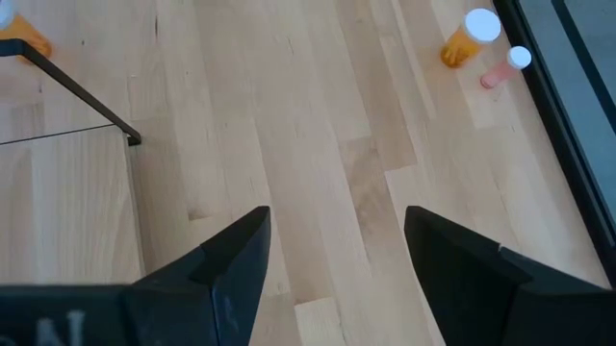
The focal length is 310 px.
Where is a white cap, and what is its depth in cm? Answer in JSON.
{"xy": [482, 22], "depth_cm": 37.0}
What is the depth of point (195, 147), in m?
0.366
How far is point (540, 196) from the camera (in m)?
0.399
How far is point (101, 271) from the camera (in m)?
0.285
